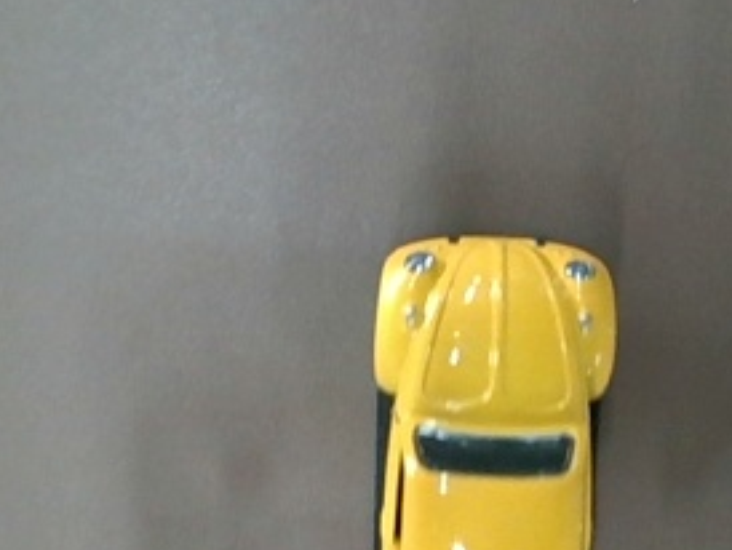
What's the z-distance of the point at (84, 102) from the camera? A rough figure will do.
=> 21 centimeters
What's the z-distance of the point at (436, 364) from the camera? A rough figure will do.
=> 19 centimeters
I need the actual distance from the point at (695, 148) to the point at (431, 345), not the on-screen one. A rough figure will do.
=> 7 centimeters
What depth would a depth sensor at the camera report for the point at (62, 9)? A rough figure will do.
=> 21 centimeters
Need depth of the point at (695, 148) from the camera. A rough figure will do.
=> 21 centimeters
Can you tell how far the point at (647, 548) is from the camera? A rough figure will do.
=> 22 centimeters
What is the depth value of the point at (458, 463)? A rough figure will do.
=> 19 centimeters
